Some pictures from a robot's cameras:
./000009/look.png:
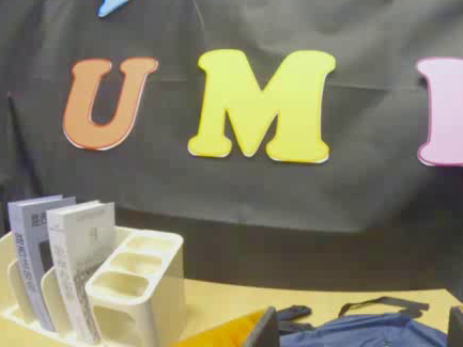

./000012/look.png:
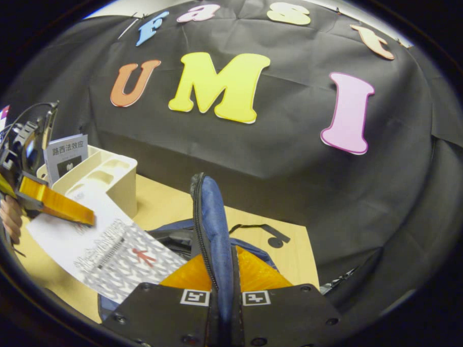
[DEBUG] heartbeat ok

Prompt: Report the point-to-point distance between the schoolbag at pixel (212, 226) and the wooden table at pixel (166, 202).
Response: 20.2 in

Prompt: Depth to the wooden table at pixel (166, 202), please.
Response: 22.7 in

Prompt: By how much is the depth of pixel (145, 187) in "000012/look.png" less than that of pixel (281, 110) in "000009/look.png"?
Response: 7.1 in

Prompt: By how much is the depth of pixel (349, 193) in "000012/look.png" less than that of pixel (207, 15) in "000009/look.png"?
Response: 17.7 in

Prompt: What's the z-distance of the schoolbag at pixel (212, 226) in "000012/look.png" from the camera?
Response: 4.7 in

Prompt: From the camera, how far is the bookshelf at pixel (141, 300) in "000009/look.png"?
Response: 16.6 in

